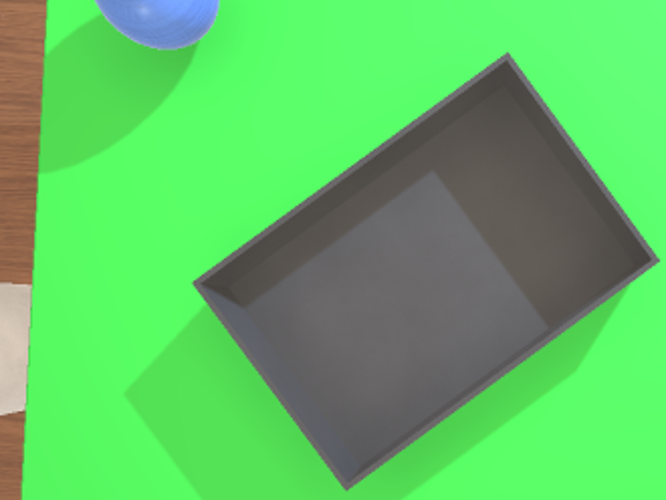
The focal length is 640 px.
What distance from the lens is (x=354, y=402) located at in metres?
0.341

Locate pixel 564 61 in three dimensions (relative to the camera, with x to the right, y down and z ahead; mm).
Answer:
(124, -101, 336)

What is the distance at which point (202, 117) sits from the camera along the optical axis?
0.377 meters

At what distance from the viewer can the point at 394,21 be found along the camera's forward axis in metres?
0.359

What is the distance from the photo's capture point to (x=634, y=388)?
310mm

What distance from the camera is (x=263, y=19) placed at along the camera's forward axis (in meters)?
0.375

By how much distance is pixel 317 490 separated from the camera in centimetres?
34.4

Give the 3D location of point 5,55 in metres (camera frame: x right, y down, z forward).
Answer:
(-0.529, -0.320, 1.305)

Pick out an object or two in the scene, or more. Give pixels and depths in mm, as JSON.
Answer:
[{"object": "tray", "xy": [426, 271], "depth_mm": 339}]

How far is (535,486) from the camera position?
317 millimetres

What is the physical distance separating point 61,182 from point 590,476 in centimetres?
32.1

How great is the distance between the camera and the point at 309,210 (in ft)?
1.084
